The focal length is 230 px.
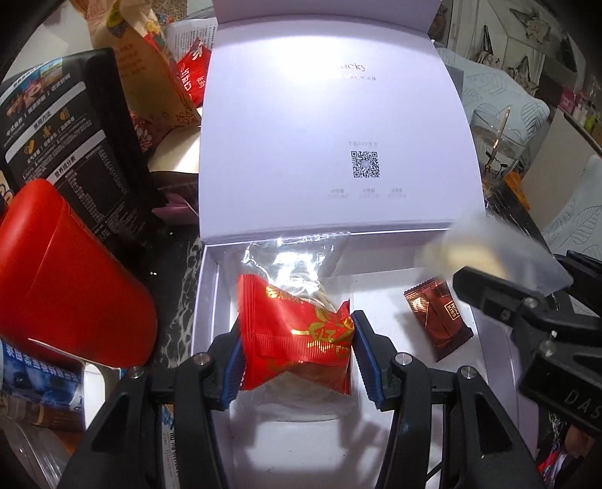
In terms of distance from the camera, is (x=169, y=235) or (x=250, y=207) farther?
(x=169, y=235)

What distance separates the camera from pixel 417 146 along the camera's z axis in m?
0.140

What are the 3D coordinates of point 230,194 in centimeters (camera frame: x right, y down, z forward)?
(-4.4, -3.8, 13.9)

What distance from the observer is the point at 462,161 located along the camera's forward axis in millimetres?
142

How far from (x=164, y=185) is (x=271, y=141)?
121 millimetres

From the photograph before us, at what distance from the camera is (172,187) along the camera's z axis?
189 mm

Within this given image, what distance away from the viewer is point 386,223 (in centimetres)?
14.3

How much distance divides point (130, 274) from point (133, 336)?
5.2 centimetres

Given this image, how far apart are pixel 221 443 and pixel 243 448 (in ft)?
0.073

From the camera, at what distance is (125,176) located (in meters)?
0.150

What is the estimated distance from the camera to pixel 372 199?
0.141 metres

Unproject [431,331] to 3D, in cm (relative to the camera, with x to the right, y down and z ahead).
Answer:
(10.4, 6.1, 15.3)

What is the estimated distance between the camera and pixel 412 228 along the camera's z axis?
0.144m

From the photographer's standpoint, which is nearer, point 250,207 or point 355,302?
point 250,207

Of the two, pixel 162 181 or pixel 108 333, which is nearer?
pixel 108 333

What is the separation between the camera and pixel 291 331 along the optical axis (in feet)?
0.300
